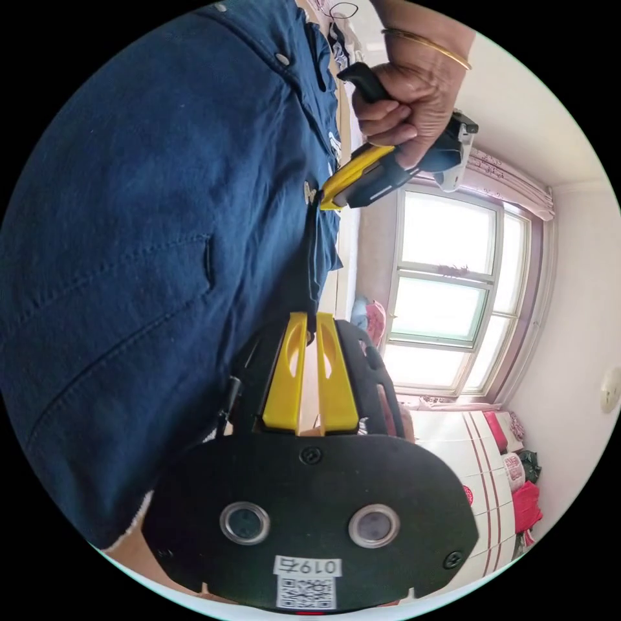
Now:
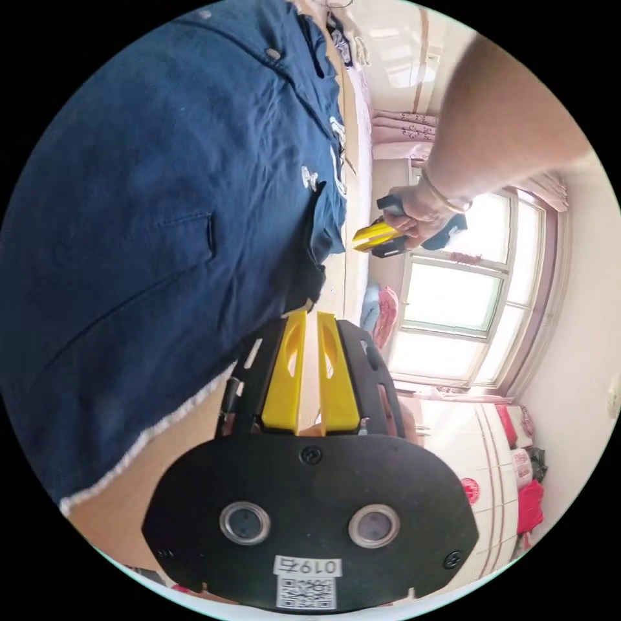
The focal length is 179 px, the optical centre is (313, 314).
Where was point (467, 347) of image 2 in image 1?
[453, 357]
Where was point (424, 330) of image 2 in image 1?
[411, 342]
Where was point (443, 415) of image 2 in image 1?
[432, 425]
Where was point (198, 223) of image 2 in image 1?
[194, 248]
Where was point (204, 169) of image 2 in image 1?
[203, 180]
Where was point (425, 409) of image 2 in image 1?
[413, 419]
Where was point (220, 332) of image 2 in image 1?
[219, 372]
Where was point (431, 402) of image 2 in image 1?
[419, 413]
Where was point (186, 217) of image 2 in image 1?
[180, 240]
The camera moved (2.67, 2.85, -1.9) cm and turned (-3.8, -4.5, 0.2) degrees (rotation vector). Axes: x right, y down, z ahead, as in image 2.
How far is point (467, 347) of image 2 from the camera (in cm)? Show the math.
In image 1: (453, 357)
Lens distortion: too large to triangulate
Depth ≈ 324.8 cm
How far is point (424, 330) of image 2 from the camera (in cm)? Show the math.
In image 1: (411, 342)
Lens distortion: too large to triangulate
Depth ≈ 343.8 cm
